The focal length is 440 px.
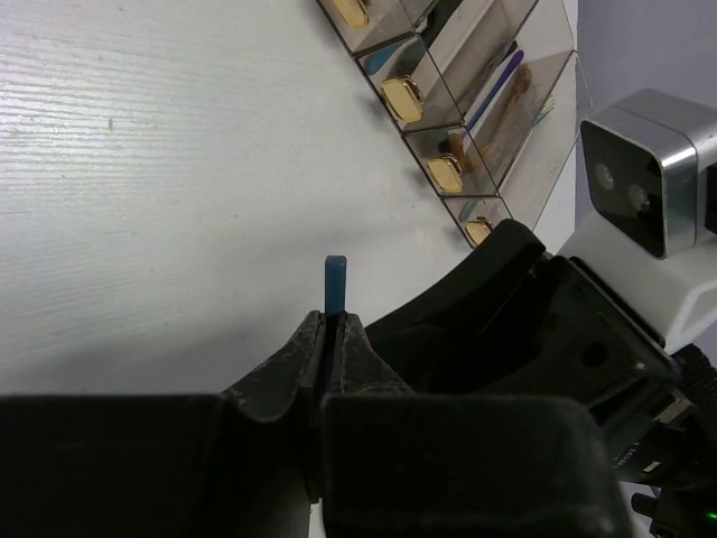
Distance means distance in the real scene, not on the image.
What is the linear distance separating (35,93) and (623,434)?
0.945 ft

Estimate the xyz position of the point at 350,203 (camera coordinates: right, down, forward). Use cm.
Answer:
(0.0, -5.7, 36.1)

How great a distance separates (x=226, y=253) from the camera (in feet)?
0.966

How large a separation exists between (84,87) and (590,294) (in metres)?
0.260

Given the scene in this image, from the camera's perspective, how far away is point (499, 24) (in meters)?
0.469

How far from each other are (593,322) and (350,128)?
270 millimetres

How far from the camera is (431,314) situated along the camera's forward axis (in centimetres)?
17.1

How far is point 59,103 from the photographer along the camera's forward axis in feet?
0.738

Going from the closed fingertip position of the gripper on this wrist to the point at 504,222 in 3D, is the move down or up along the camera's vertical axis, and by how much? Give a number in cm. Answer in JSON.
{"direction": "up", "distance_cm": 3.7}

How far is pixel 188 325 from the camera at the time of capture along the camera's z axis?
28.2 centimetres

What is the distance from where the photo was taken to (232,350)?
1.001ft

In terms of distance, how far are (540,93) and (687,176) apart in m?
0.473

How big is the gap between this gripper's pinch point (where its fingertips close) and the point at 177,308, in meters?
0.164

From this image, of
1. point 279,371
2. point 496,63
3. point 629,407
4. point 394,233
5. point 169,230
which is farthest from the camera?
point 496,63

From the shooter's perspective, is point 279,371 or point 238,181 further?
point 238,181

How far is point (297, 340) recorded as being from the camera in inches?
4.45

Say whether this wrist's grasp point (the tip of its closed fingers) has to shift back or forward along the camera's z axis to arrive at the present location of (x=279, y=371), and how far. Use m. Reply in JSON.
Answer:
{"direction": "back", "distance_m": 0.058}

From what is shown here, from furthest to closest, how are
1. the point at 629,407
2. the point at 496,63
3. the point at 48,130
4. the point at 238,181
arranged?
1. the point at 496,63
2. the point at 238,181
3. the point at 48,130
4. the point at 629,407

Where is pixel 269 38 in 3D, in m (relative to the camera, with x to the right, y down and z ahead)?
(-0.055, -0.160, 0.298)

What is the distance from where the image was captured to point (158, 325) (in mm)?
270

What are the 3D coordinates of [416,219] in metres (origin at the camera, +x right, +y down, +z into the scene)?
(0.062, -0.051, 0.415)

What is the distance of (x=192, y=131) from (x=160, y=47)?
1.92 inches

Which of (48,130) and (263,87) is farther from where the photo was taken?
(263,87)

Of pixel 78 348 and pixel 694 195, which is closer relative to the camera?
pixel 694 195

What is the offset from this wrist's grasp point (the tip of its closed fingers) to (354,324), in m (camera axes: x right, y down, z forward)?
(0.007, -0.002, -0.022)

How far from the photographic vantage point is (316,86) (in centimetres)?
32.7
